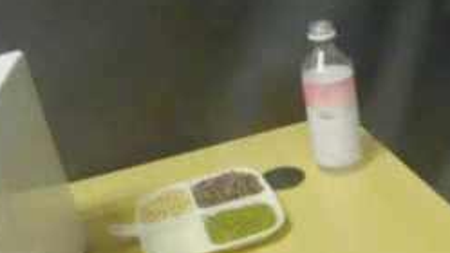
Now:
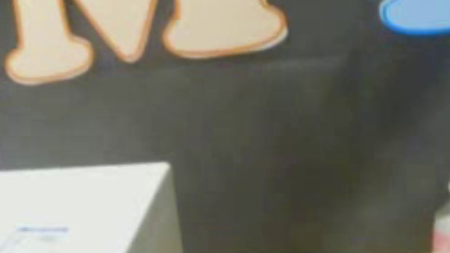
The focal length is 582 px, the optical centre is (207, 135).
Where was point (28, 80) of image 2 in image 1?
out of view
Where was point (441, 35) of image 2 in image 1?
out of view
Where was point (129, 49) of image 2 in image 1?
out of view
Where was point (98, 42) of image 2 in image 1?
out of view
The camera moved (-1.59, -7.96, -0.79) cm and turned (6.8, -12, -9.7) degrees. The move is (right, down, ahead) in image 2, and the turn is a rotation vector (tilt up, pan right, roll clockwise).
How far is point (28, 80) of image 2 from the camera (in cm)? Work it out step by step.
Same point in image 1: out of view, so can't triangulate
Depth ≈ 75.6 cm
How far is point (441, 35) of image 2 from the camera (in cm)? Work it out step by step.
Same point in image 1: out of view, so can't triangulate
Depth ≈ 68.2 cm
